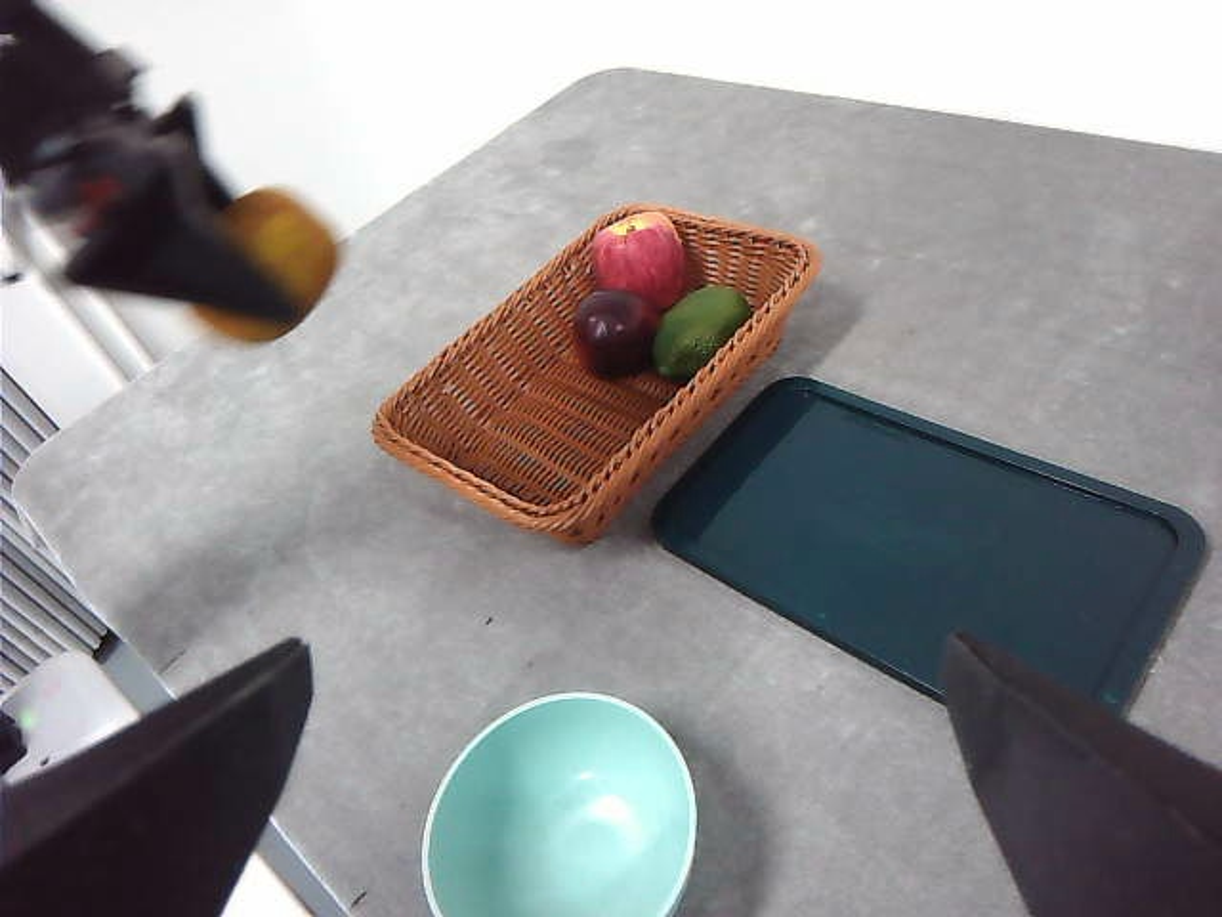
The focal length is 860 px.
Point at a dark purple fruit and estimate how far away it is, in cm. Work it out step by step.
Location: (615, 327)
Opposite edges: (615, 291), (615, 377)
Size in the image = 377 - 291 = 86 px
Actual size ~ 5.9 cm
Depth = focal length * actual size / size in the image = 860 * 5.9 / 86 = 59.0 cm
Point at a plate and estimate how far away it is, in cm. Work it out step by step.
Location: (917, 526)
Opposite edges: (685, 473), (1162, 641)
Size in the image = sqrt((1162 - 685)**2 + (641 - 473)**2) = 506 px
Actual size ~ 27.0 cm
Depth = focal length * actual size / size in the image = 860 * 27.0 / 506 = 45.9 cm
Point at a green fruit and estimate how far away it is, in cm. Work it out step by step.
Location: (699, 327)
Opposite edges: (655, 369), (735, 289)
Size in the image = sqrt((735 - 655)**2 + (369 - 289)**2) = 113 px
Actual size ~ 7.6 cm
Depth = focal length * actual size / size in the image = 860 * 7.6 / 113 = 57.8 cm
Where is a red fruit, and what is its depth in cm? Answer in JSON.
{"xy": [642, 255], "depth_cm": 61.5}
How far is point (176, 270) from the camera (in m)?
0.361
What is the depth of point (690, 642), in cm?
47.5
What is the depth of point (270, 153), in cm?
142.3
